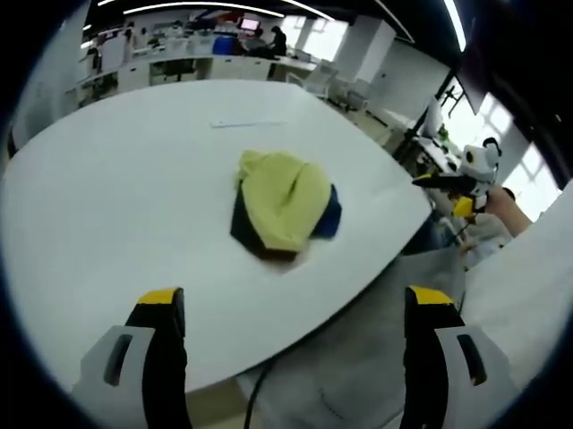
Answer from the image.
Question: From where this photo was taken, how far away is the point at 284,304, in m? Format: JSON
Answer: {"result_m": 0.269}

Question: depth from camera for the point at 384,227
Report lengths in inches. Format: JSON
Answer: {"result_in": 18.2}

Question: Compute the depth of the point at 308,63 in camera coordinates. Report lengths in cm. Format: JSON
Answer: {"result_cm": 330.9}

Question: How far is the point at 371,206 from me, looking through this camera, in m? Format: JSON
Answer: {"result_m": 0.496}

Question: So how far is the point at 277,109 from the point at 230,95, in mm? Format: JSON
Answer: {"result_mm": 239}

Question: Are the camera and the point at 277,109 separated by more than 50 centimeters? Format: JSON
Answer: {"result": true}

